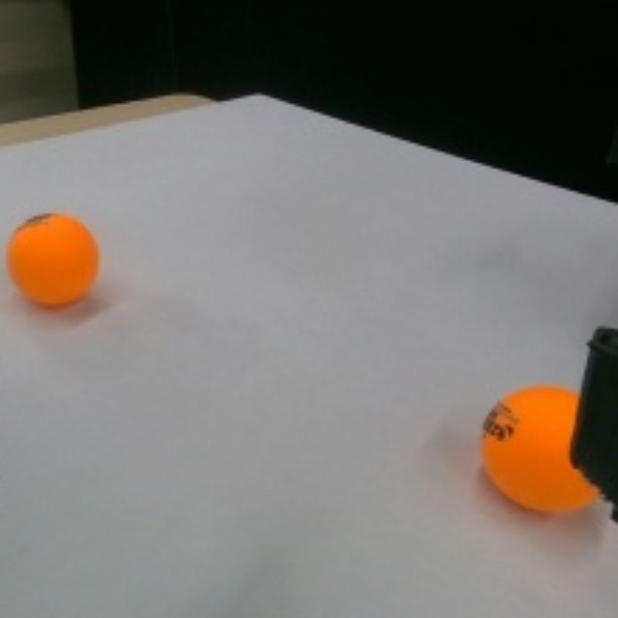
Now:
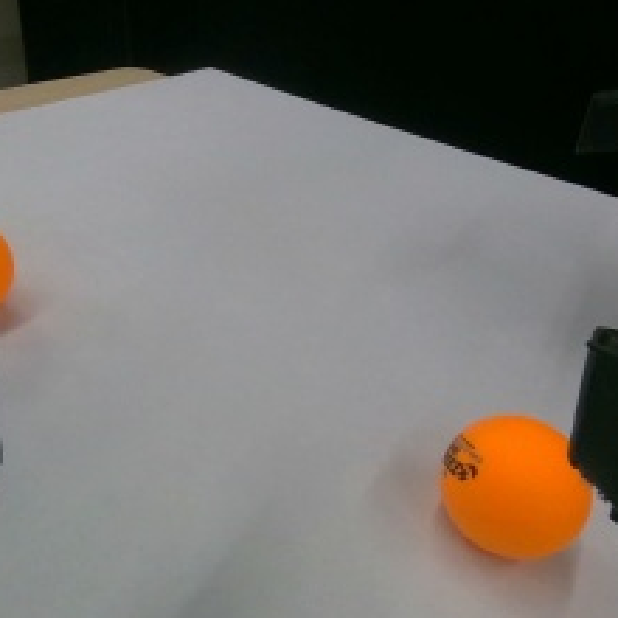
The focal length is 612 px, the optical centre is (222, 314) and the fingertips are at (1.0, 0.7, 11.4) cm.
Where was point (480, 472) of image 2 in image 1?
[516, 430]
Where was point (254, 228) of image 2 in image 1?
[303, 236]
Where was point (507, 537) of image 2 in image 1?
[540, 492]
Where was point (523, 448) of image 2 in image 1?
[554, 411]
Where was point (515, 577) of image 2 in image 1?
[548, 530]
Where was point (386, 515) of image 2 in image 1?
[429, 479]
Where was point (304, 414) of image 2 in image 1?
[355, 391]
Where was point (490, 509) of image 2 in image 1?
[525, 466]
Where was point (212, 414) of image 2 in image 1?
[272, 389]
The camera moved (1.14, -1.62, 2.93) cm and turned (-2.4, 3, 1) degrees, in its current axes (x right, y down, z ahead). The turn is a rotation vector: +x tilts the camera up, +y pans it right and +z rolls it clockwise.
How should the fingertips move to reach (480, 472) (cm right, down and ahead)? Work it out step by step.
Match in image 1: (516, 430)
Lens distortion: small
Corrected for the turn = (516, 430) rotated by (2.4, -3, -1) degrees = (477, 397)
Disparity in y = 397 - 472 = -75 px
Pixels from centre = 397 - 314 = 83 px
Depth = (focal length × move down - pixels from centre × move ahead) / disparity = (612 × (-1.62) - 83 × 2.93) / (-75) = (-991.44 - 243.19) / (-75) = -1234.63 / (-75) = 16.5 cm
Right of the camera = (x - centre x) × depth / focal length = (480 - 222) × 16.5 / 612 = 7.0 cm
Down from the camera = (y - centre y) × depth / focal length = (472 - 314) × 16.5 / 612 = 4.3 cm
Offset = (right, down, depth) - fingertips = (7.0, 4.3, 16.5) - (1.0, 0.7, 11.4) = (6.0, 3.6, 5.1) cm
If I closed now, would that point be between the fingertips? no
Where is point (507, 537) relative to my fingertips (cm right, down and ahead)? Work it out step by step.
Match in image 1: (540, 492)
Lens distortion: small
Corrected for the turn = (540, 492) rotated by (2.4, -3, -1) degrees = (500, 455)
Disparity in y = 455 - 537 = -82 px
Pixels from centre = 455 - 314 = 141 px
Depth = (focal length × move down - pixels from centre × move ahead) / disparity = (612 × (-1.62) - 141 × 2.93) / (-82) = (-991.44 - 413.13) / (-82) = -1404.57 / (-82) = 17.1 cm
Right of the camera = (x - centre x) × depth / focal length = (507 - 222) × 17.1 / 612 = 8.0 cm
Down from the camera = (y - centre y) × depth / focal length = (537 - 314) × 17.1 / 612 = 6.2 cm
Offset = (right, down, depth) - fingertips = (8.0, 6.2, 17.1) - (1.0, 0.7, 11.4) = (7.0, 5.5, 5.7) cm
If I closed now, would that point be between the fingertips? no
